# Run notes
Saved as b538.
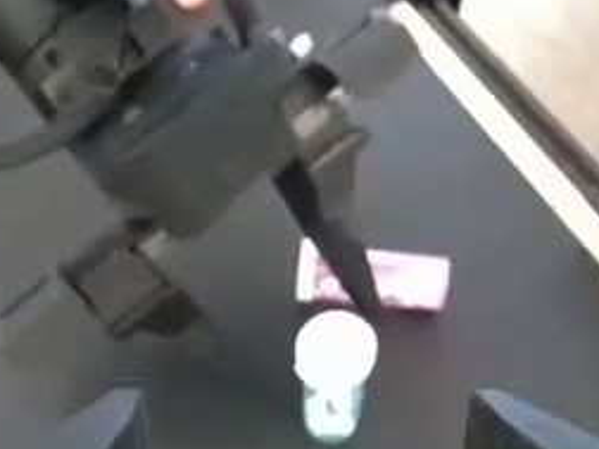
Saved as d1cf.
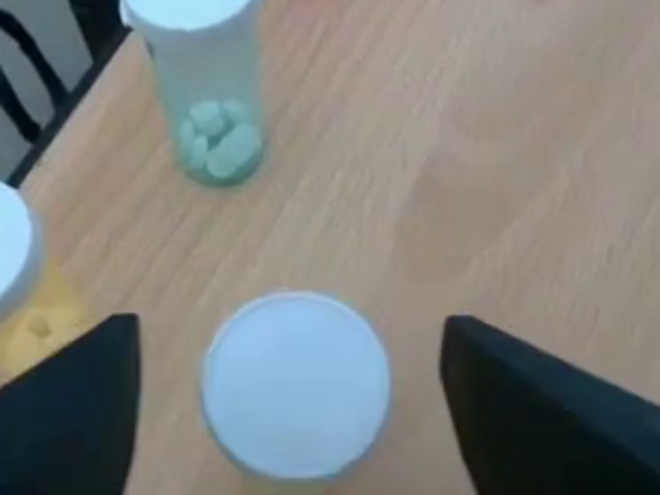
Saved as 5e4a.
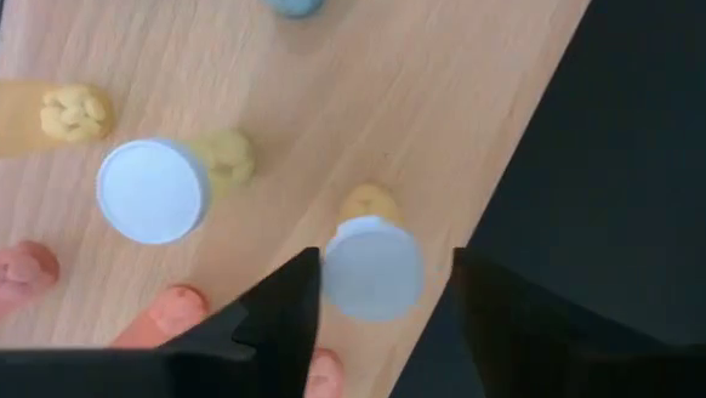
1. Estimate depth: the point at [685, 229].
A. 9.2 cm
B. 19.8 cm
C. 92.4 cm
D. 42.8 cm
B.
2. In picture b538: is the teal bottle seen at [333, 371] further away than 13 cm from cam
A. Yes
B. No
A.
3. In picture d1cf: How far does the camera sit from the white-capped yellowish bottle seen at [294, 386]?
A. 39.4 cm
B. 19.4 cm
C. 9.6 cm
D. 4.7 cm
C.
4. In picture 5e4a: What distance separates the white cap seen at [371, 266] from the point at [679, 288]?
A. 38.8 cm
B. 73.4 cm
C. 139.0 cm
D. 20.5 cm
D.
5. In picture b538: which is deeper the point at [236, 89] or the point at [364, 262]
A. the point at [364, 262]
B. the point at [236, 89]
A.
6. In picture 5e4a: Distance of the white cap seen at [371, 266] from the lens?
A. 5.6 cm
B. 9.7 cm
B.
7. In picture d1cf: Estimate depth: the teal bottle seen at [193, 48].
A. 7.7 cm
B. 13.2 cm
B.
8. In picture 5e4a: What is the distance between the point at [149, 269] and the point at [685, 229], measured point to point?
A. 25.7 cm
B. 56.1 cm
A.
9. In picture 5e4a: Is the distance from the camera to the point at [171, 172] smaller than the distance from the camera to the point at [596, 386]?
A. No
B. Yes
A.
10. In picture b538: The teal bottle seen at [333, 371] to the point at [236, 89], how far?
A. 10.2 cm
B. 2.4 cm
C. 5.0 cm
A.
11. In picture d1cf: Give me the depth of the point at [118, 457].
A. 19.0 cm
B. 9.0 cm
B.
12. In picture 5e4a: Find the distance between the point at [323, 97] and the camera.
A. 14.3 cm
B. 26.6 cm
A.
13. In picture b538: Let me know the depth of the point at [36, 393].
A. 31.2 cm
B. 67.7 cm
A.
